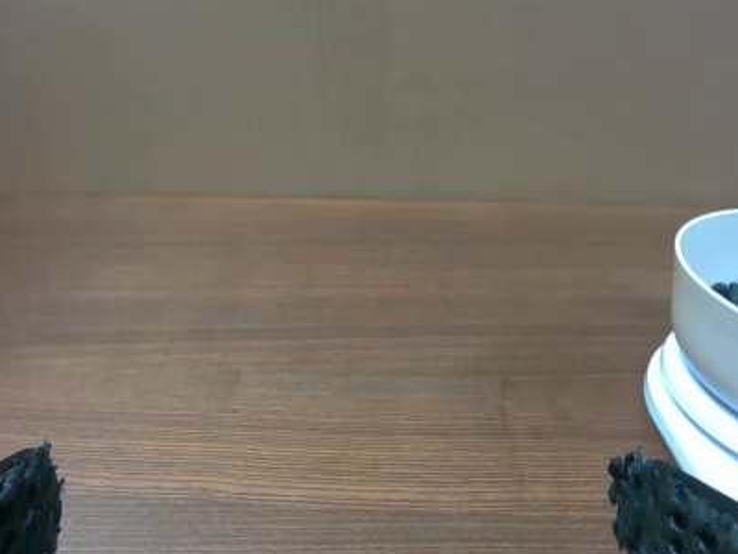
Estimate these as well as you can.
depth of the surface at (476, 261) - 51.2 cm
est. distance the surface at (209, 447) to the surface at (119, 495) - 5.0 cm
true distance the surface at (467, 148) to the surface at (476, 261) - 14.6 cm
line length the surface at (65, 383) to the surface at (6, 111) - 36.0 cm
the surface at (6, 111) z distance from camera - 58.0 cm
the surface at (61, 237) z-depth - 53.0 cm
the surface at (209, 447) compared to the surface at (467, 148), nearer - the surface at (209, 447)
